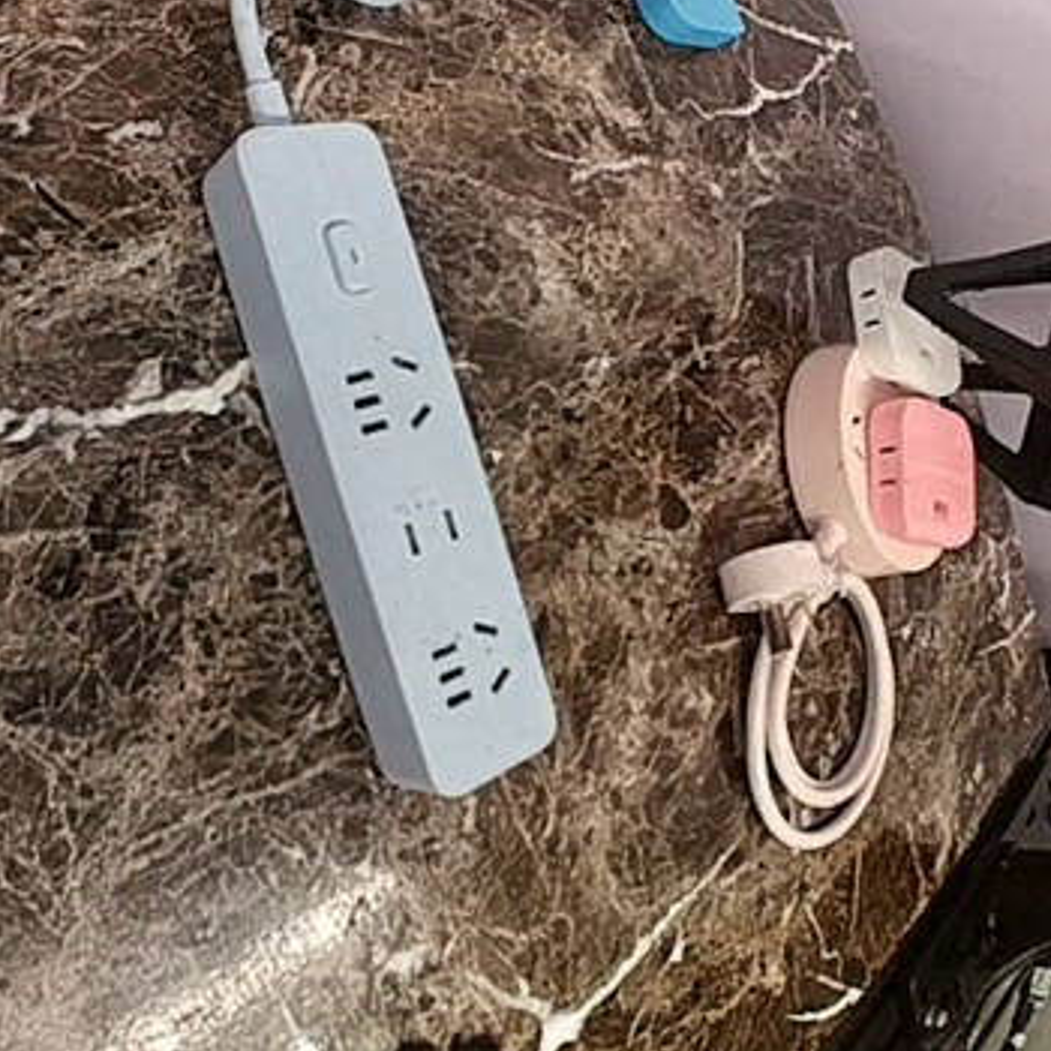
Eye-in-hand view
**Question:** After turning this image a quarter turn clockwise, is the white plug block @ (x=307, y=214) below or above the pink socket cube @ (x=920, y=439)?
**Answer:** Above.

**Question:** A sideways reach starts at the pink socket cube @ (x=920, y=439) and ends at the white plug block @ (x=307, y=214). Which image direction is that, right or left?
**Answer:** Left.

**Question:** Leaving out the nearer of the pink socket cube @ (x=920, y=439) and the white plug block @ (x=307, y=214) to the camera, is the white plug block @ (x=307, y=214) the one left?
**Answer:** No.

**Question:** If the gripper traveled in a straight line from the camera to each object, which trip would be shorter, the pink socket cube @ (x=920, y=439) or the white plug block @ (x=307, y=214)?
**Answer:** The white plug block.

